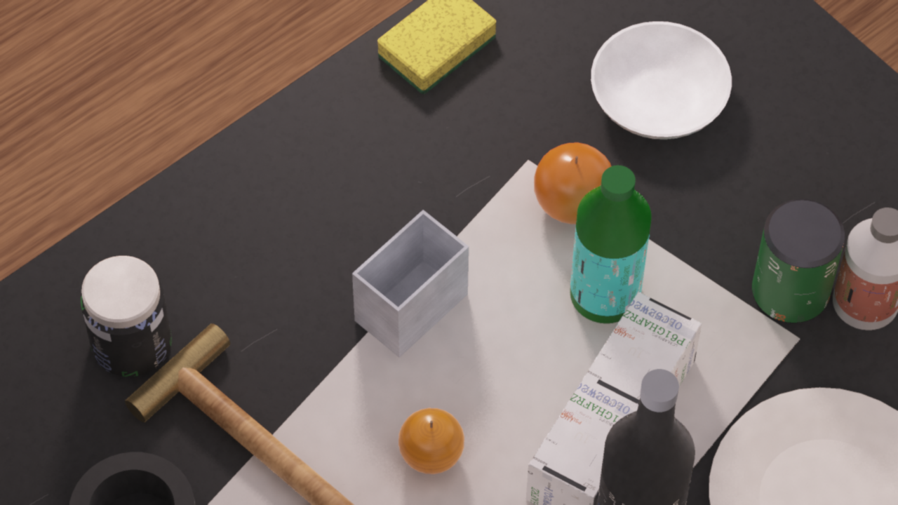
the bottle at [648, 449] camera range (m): 2.08
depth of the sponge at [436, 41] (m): 2.54
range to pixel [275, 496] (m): 2.30
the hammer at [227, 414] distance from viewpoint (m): 2.32
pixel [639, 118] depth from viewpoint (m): 2.52
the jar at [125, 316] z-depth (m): 2.28
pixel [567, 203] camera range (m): 2.41
